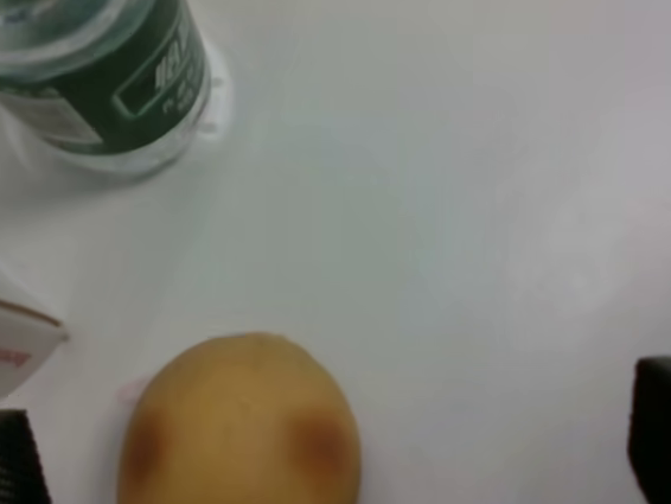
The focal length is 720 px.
Prompt: The white table at (474, 196): more than 49 cm from the lens or not? Reply YES or NO.
Response: NO.

Prompt: The point at (420, 276): more than 10 cm from the lens or not? Reply YES or NO.
Response: YES.

Prompt: The point at (561, 125): more than 20 cm from the lens or not? Reply YES or NO.
Response: YES.

Prompt: The peach at (238, 433): more than 7.2 cm from the lens or not? Reply YES or NO.
Response: YES.

Prompt: The point at (479, 1): more than 49 cm from the lens or not? Reply YES or NO.
Response: NO.

